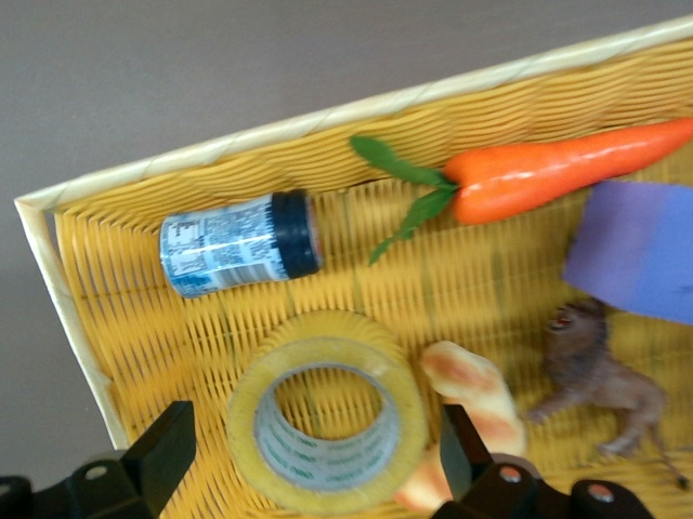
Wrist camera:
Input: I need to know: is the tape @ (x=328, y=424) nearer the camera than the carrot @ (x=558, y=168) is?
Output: No.
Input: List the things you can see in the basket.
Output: carrot, small labelled container, roll of tape, bread-like item, lion figurine, purple-blue block
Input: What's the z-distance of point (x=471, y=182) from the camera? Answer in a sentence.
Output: I'd estimate 8.5 inches.
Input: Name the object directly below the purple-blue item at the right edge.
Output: a brown lion figurine
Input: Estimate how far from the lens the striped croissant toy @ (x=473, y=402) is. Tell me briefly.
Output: Close to 9.7 inches.
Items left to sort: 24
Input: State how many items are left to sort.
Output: 24 items
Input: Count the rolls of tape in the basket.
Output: There is one roll of tape.
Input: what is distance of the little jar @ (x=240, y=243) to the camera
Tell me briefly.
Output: About 8.4 inches.
